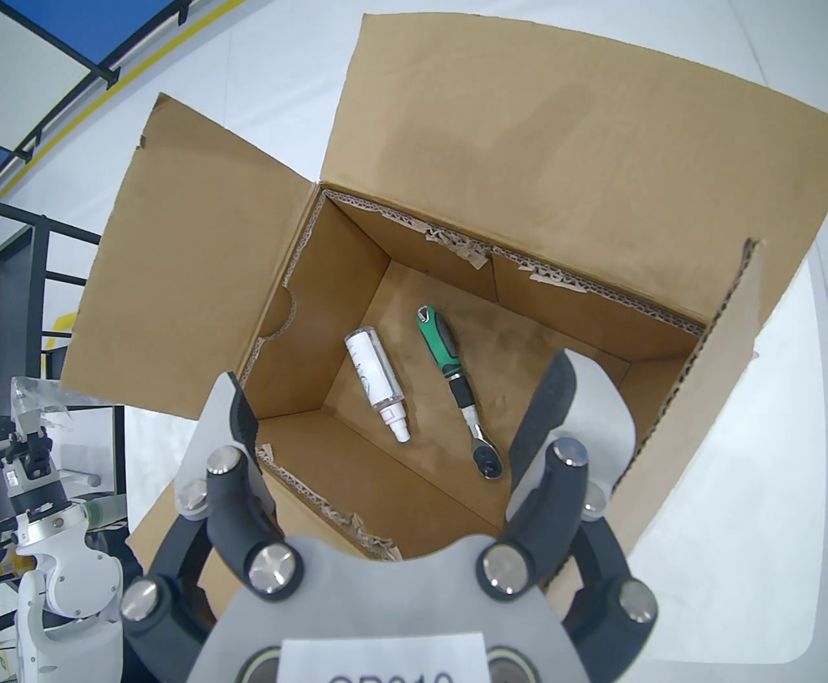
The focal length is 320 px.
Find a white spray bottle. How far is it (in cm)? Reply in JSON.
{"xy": [374, 383], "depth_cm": 37.6}
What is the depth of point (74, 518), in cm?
37.8
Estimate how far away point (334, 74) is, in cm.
126.9
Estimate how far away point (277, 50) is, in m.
1.394
